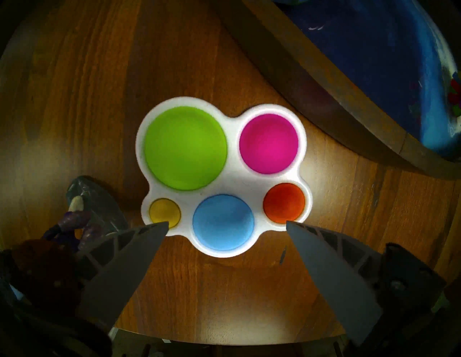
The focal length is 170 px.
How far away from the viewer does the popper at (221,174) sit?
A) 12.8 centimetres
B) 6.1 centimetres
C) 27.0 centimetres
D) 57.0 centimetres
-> A
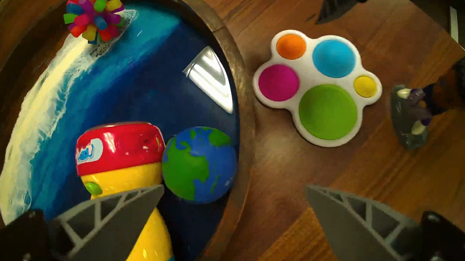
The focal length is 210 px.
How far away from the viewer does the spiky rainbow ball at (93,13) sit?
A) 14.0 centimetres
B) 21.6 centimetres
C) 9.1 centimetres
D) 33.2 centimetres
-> B
